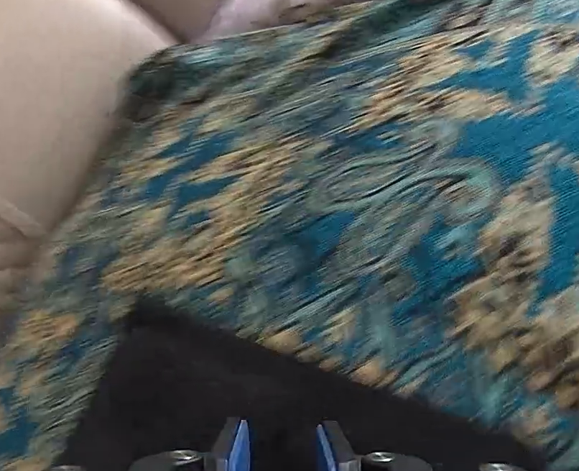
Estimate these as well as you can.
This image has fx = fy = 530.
Is the surface at <414, 217> farther from the camera than the surface at <309, 173>? Answer yes or no.

no

Determine the distance from the surface at <309, 173> to the surface at <414, 217>.

2.7 inches

If I'm looking through this camera, how far away is the surface at <414, 313>?

7.2 inches

Does the surface at <541, 372> sit beyond the 2.7 inches mark from the camera? Answer yes or no.

yes

